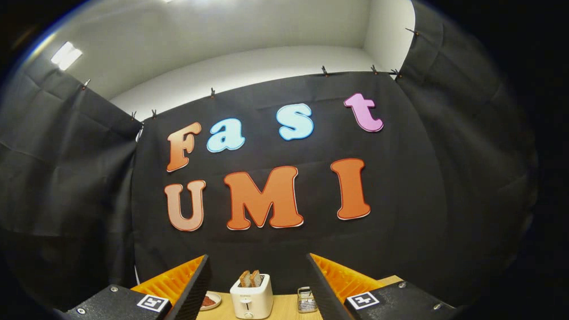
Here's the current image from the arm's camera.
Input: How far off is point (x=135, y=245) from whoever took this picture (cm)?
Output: Point (x=135, y=245) sits about 78 centimetres away.
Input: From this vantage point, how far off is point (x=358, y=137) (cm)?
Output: It's roughly 84 centimetres from the lens.
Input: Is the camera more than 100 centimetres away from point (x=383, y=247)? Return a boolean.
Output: false
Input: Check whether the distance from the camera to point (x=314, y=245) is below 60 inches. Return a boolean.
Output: true
